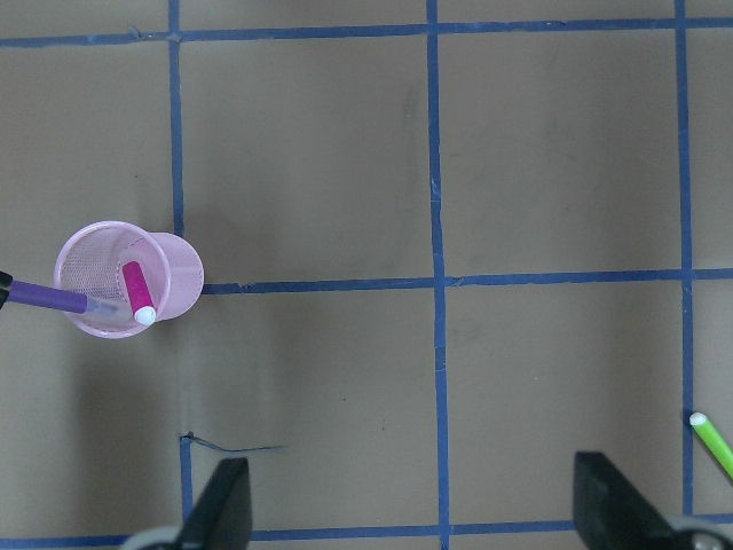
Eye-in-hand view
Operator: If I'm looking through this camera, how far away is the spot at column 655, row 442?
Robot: Approximately 512 millimetres.
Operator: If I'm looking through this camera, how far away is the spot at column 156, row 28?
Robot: Approximately 500 millimetres.
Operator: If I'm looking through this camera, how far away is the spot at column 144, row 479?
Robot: Approximately 509 millimetres.
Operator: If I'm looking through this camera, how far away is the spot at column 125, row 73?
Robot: Approximately 501 millimetres.
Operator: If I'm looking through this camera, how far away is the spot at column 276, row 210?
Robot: Approximately 505 millimetres.
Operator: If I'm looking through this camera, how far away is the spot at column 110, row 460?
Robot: Approximately 509 millimetres.
